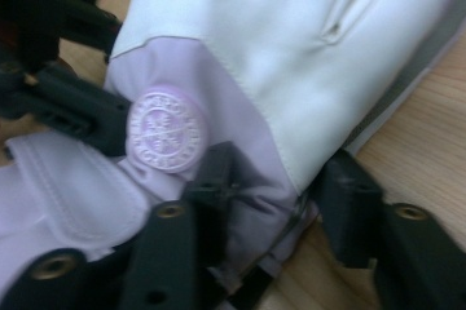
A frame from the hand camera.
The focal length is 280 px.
Can you tell whether the round snowflake logo is broader than 0.4 inches? Answer yes or no. -> Yes.
